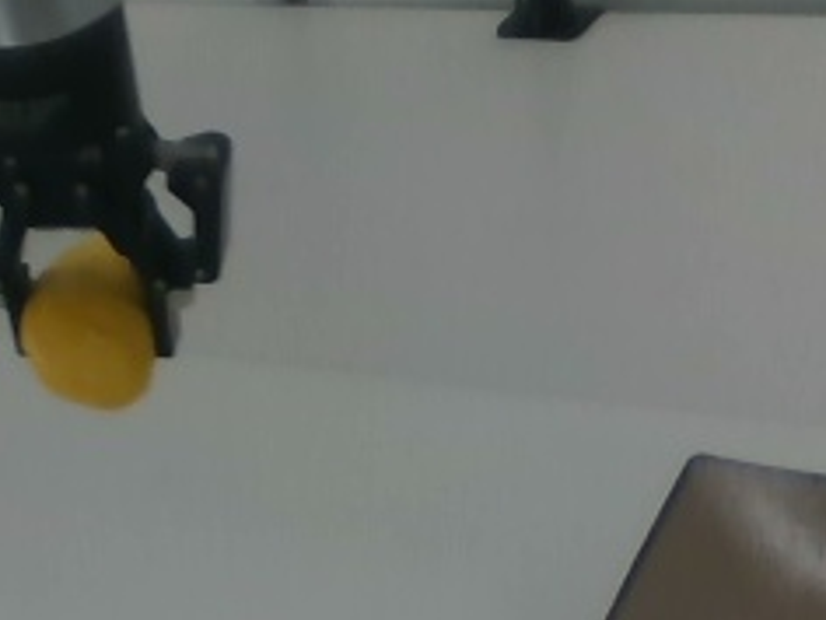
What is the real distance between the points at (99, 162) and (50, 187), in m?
0.026
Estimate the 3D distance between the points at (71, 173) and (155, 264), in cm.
5.4
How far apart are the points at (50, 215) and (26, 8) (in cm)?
12.2
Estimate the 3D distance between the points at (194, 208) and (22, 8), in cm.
12.4
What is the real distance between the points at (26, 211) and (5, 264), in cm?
3.7
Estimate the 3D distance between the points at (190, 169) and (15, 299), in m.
0.111
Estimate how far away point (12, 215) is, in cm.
87.4
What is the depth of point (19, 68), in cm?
79.8
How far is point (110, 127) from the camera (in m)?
0.828
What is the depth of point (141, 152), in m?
0.847
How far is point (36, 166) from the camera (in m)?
0.861
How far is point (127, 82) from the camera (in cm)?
82.9
